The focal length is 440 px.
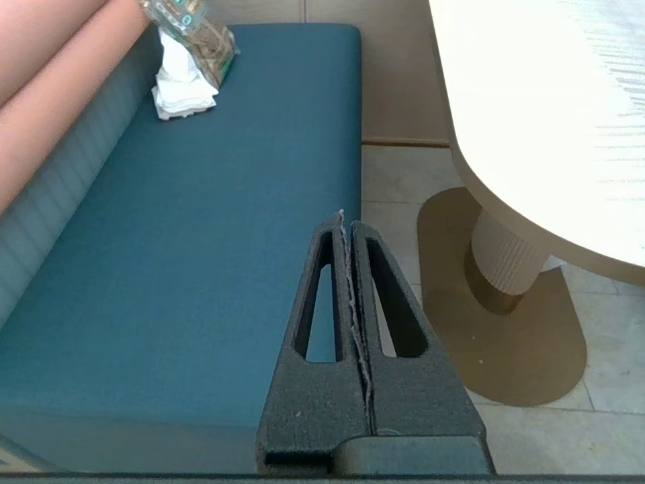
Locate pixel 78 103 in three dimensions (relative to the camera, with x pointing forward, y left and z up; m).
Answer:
(0.717, 0.412, 0.233)

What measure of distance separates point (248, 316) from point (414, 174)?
3.690ft

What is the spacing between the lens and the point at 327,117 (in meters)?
0.98

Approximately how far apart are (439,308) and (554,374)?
12.18 inches

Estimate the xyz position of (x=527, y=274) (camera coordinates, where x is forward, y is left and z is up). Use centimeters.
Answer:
(104.4, -47.6, -7.6)

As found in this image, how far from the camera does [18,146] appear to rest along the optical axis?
587 millimetres

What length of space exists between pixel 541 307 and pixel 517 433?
367mm

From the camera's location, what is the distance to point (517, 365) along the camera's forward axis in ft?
3.59

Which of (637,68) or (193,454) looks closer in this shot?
(637,68)

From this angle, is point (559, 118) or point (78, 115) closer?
point (559, 118)

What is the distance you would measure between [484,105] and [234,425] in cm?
47.2

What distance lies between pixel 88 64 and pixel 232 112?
32.4 cm

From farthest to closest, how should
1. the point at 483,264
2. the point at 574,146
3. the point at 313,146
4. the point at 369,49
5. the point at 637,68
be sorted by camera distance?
the point at 369,49
the point at 483,264
the point at 313,146
the point at 637,68
the point at 574,146

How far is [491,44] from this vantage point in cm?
56.1

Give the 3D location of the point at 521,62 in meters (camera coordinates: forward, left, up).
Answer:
(0.527, -0.234, 0.213)

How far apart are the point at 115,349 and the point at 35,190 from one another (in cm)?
31.1

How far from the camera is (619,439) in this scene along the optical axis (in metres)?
0.99

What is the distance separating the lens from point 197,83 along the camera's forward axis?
99.6 cm

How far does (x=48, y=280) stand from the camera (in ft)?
2.24

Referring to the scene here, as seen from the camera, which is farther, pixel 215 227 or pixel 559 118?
pixel 215 227

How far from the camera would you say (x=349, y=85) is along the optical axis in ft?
3.59

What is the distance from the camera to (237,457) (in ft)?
2.01

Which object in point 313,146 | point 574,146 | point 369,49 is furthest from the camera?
point 369,49
